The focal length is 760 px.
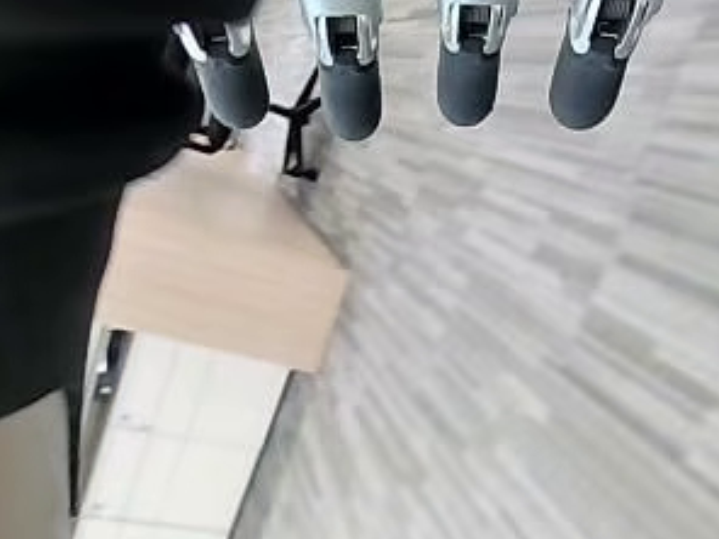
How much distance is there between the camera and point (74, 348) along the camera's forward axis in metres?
0.129

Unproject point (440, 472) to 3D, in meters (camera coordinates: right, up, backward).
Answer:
(0.145, -0.366, -1.381)

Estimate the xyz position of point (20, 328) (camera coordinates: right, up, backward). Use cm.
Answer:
(-5.2, -0.9, -11.5)

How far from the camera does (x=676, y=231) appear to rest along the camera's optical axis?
3.375 feet

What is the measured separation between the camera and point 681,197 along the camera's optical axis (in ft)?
3.398

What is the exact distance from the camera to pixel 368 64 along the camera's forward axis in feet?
0.687

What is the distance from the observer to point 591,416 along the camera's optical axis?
1.076 metres

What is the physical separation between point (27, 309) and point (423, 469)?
1385 millimetres

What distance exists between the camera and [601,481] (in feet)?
3.369

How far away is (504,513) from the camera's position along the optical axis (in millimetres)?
1192

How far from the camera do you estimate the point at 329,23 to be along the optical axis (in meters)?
0.191

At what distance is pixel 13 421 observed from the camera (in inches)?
4.96

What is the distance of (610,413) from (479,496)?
314mm

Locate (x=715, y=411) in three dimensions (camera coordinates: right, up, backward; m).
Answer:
(0.405, -0.163, -0.896)
